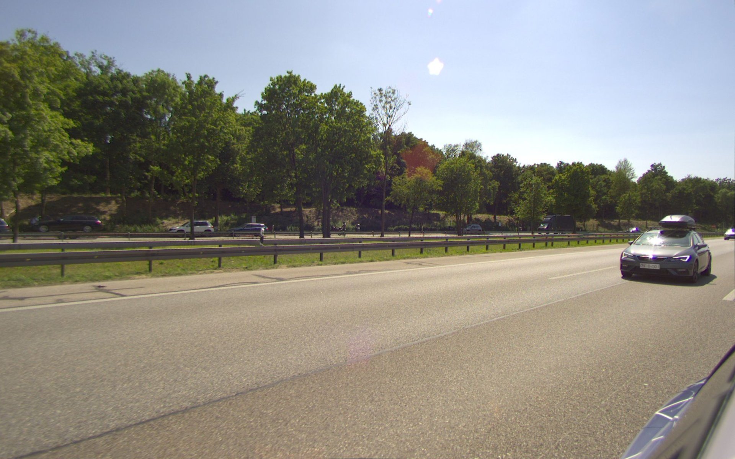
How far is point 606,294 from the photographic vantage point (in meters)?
8.29

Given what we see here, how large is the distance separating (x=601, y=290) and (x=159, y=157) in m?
22.7

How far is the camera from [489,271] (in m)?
12.3

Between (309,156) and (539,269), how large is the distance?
1847cm

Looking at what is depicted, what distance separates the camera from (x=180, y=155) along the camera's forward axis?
2454 cm

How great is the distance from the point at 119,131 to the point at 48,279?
122 ft

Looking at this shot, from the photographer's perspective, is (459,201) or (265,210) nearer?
(459,201)

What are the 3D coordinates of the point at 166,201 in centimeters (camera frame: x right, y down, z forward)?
(-2888, -333, 5602)

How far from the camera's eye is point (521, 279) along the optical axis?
34.4ft

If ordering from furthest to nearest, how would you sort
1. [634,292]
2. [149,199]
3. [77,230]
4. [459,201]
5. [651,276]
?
[149,199]
[459,201]
[77,230]
[651,276]
[634,292]

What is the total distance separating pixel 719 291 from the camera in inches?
351

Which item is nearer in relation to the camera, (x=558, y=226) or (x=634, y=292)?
(x=634, y=292)

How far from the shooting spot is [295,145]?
27.8m

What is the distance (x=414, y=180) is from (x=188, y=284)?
2301 cm

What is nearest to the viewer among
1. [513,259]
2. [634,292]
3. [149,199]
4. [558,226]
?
[634,292]

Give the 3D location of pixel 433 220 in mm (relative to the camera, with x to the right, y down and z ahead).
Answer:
(14624, -815, 77895)

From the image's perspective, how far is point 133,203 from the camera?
52.5 metres

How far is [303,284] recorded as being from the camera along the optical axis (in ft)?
30.2

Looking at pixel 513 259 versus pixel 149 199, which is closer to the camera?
pixel 513 259

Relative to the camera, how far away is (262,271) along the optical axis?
39.0 feet

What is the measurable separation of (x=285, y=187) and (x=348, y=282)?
1989 centimetres

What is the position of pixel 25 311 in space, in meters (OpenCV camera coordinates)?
(-5.57, 1.38, 6.27)

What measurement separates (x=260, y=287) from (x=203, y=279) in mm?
2154
